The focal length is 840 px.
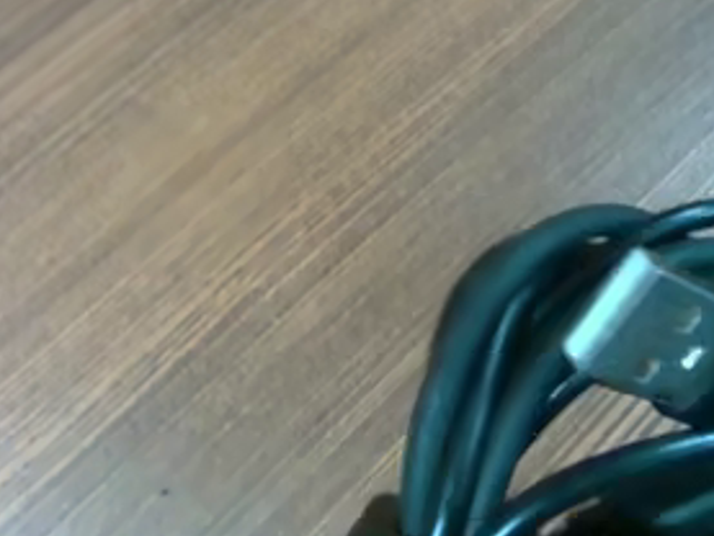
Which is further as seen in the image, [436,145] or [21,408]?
[436,145]

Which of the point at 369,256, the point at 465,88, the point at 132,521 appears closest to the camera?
the point at 132,521

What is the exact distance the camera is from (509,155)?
338 millimetres

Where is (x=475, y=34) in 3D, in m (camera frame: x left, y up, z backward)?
(-0.052, 0.102, -0.360)

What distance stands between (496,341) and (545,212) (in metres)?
0.245

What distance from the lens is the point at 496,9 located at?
364 millimetres

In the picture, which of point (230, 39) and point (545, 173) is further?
point (230, 39)

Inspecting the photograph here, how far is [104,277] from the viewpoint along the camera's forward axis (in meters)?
0.335

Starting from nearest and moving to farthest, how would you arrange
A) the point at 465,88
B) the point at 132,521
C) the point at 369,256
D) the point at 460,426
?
the point at 460,426
the point at 132,521
the point at 369,256
the point at 465,88

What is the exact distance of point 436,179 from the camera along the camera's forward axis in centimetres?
33.8

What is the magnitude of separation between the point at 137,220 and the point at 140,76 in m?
0.067

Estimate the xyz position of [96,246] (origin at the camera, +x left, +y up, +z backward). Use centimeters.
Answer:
(10.0, 0.9, -34.0)

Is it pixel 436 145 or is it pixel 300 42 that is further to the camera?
pixel 300 42

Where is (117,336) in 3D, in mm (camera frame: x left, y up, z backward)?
(88, -25, -326)

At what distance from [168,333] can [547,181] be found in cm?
15.9

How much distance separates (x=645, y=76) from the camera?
0.346 meters

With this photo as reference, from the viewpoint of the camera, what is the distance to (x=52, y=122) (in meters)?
0.362

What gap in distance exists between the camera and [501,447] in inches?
3.51

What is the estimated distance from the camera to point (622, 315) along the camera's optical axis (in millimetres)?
86

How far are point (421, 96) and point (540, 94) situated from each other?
1.98 inches

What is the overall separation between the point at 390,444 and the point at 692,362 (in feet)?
0.726

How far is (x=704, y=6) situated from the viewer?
35.6 cm

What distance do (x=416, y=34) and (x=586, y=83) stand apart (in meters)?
0.077
